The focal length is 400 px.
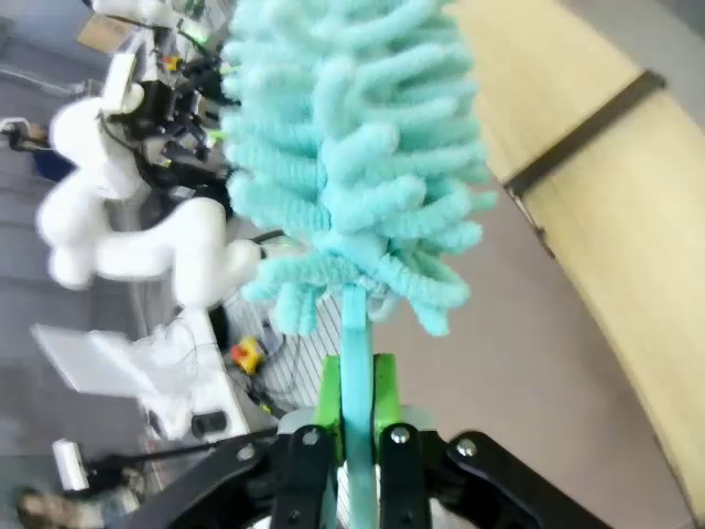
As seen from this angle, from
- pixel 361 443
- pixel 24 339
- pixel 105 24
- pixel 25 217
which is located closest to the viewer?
pixel 361 443

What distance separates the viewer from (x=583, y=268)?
0.469 meters

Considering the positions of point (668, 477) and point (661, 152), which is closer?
point (661, 152)

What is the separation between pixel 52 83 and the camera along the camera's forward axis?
4177 millimetres

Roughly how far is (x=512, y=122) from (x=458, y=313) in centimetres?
36.0

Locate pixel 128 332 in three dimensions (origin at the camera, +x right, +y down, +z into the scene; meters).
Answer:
(-2.170, 0.569, 3.410)

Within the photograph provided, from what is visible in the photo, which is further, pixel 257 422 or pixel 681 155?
pixel 257 422

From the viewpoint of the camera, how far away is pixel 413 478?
0.084 m

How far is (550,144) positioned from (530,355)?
35.8 centimetres

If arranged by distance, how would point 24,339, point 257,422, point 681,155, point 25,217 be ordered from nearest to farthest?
point 681,155
point 257,422
point 24,339
point 25,217

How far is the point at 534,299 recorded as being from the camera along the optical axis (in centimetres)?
64.9

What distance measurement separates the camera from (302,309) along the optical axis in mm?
124

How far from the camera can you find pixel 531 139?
52.4 cm

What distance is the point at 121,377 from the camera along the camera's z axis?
0.991 metres

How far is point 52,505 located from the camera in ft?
3.881

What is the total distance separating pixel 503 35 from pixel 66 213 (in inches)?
36.56

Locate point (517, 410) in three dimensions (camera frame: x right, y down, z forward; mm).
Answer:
(296, 245, 642)

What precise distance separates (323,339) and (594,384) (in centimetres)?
70.7

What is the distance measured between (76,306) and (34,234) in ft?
2.922

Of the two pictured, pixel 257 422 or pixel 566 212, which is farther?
pixel 257 422

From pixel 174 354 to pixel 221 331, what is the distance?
0.194 m

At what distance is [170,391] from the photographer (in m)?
1.031

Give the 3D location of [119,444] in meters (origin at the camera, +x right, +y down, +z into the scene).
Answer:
(-1.903, 1.399, 2.652)
